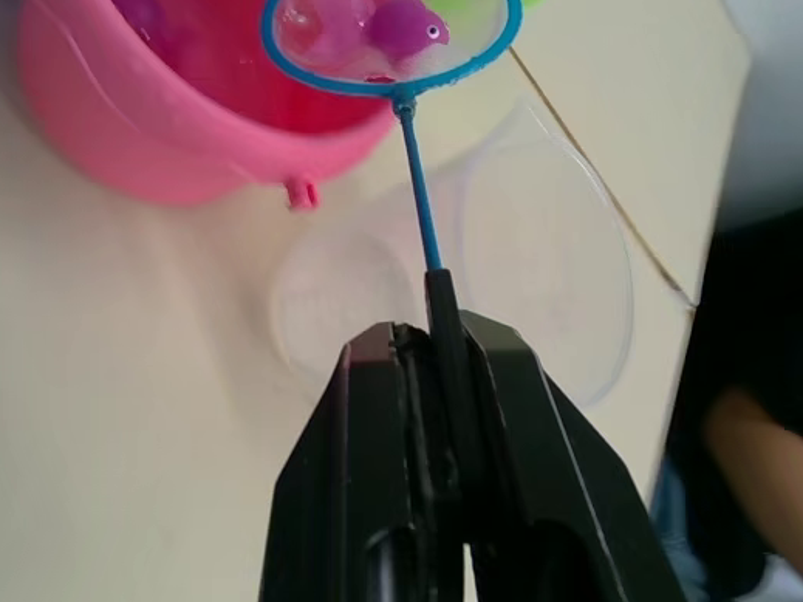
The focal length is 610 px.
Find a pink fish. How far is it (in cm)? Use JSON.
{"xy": [404, 27], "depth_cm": 17.1}
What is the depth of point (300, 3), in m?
0.169
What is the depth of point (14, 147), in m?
0.193
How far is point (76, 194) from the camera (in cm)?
20.2
